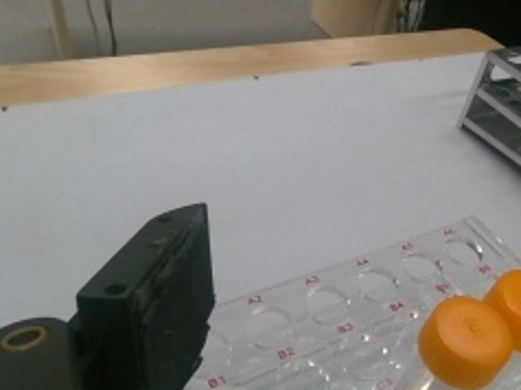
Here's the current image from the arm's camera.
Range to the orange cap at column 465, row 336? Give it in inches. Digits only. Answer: 4.5
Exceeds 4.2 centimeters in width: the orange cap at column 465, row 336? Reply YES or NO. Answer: NO.
